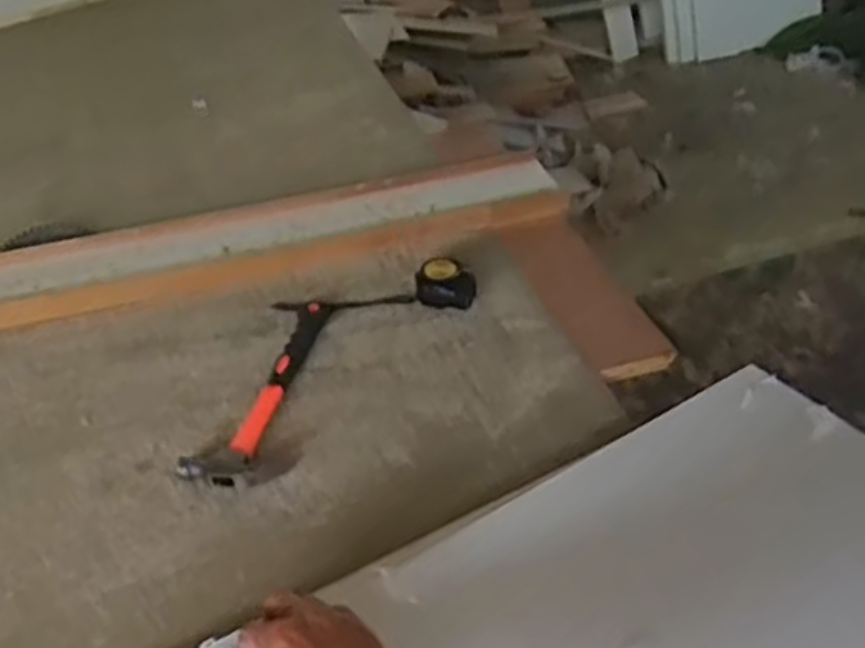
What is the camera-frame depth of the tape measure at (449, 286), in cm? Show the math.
Opposite edges: (415, 282), (476, 282)
True span across the view ≈ 6.7 cm
Span in pixels = 476 − 415 = 61 px
Focal length ≈ 950 px
Depth = focal length × true span / span in pixels = 950 × 6.7 / 61 = 104.3 cm
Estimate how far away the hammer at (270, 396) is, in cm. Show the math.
Opposite edges: (317, 301), (204, 481)
True span across the view ≈ 21.0 cm
Span in pixels = √((317 − 204)² + (481 − 301)²) = 213 px
Depth = focal length × true span / span in pixels = 950 × 21.0 / 213 = 93.7 cm
